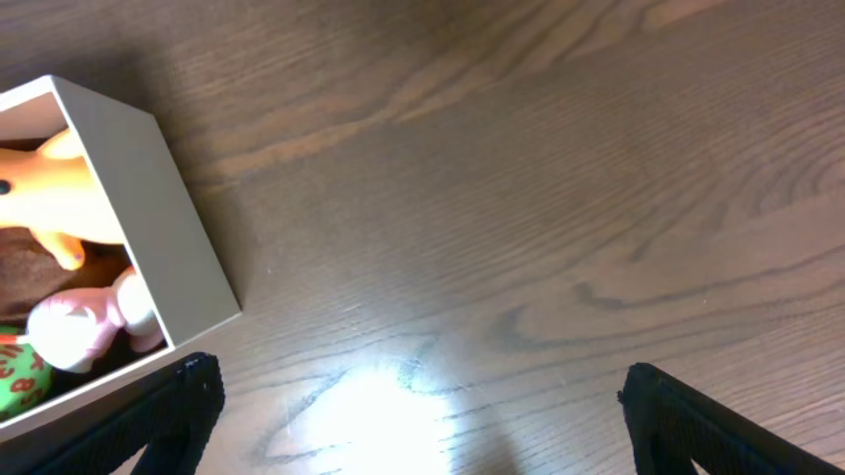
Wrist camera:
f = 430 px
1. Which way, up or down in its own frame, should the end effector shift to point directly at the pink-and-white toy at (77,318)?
down
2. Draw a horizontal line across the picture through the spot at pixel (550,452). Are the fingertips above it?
yes
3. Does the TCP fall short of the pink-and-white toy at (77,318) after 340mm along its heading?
no
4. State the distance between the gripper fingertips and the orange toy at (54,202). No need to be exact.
0.32m
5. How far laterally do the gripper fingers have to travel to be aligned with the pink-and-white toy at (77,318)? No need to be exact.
left: 0.23m
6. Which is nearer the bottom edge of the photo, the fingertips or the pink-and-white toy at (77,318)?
the fingertips
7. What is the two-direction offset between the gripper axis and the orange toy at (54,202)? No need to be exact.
left: 0.25m and down: 0.03m
